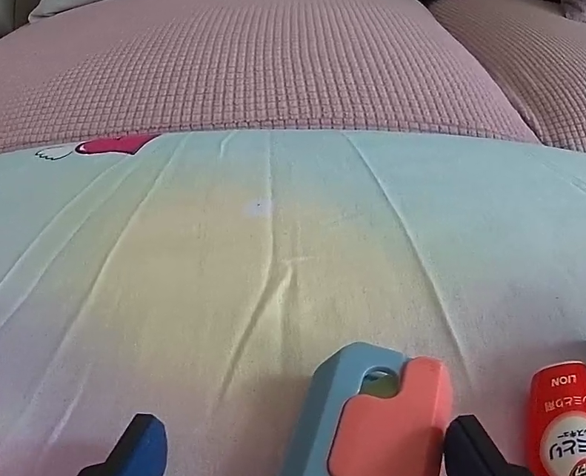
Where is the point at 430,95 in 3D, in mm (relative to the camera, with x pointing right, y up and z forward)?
(101, 110, 321)

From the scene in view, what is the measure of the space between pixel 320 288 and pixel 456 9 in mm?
651

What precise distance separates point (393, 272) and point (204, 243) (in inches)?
3.03

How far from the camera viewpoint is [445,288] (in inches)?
6.51

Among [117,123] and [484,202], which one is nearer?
[484,202]

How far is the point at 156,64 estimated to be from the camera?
0.352 metres

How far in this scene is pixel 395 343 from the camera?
0.489 ft

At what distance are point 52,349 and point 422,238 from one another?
0.502 ft

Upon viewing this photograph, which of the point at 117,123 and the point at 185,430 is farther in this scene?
the point at 117,123

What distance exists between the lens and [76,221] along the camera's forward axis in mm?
200

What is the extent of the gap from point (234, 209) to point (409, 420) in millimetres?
125

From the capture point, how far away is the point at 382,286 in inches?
6.56

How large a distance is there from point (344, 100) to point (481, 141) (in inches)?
4.11

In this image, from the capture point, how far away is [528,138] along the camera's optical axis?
1.051ft

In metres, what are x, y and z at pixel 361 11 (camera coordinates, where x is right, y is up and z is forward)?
(0.074, 0.257, 0.462)

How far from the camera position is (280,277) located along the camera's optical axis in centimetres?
17.1

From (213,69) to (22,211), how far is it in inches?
7.41

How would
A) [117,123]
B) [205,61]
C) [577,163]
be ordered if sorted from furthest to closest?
[205,61] → [117,123] → [577,163]

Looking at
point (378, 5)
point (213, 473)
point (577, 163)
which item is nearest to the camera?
point (213, 473)

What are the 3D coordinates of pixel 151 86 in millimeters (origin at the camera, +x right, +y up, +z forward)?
(-109, 120, 329)

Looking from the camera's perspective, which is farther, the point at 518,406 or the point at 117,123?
the point at 117,123

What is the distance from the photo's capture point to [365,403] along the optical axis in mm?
109

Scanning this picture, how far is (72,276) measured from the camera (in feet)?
0.574
